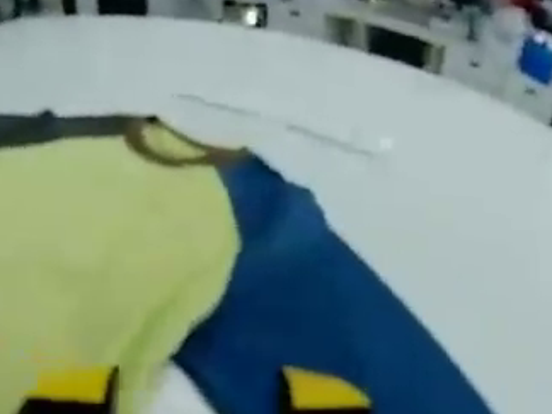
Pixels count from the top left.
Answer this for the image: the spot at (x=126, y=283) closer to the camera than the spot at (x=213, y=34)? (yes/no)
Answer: yes
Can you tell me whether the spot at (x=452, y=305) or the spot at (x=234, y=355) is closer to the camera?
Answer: Going with the spot at (x=234, y=355).
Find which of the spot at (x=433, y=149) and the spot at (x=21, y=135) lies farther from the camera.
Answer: Probably the spot at (x=433, y=149).
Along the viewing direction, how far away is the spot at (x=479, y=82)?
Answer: Its depth is about 184 cm.
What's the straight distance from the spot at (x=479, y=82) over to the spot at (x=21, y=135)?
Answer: About 228 cm, straight-line.
